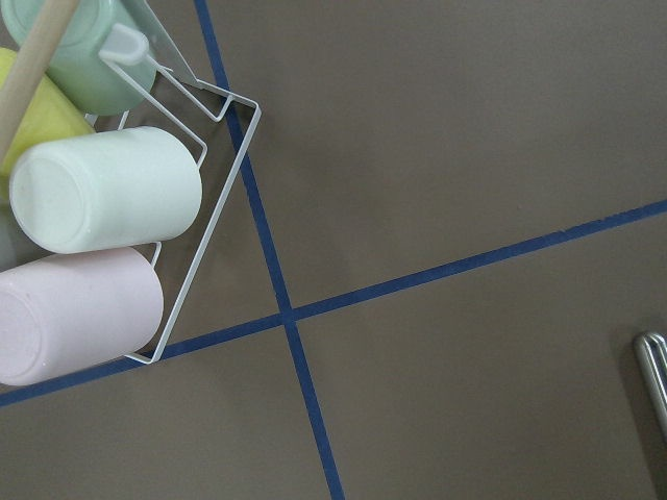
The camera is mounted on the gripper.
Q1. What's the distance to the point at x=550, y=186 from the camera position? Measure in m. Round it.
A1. 0.40 m

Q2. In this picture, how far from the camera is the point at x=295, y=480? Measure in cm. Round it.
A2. 38 cm

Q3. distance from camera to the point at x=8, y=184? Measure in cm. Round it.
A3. 25 cm

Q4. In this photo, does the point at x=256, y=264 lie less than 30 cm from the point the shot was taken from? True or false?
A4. false

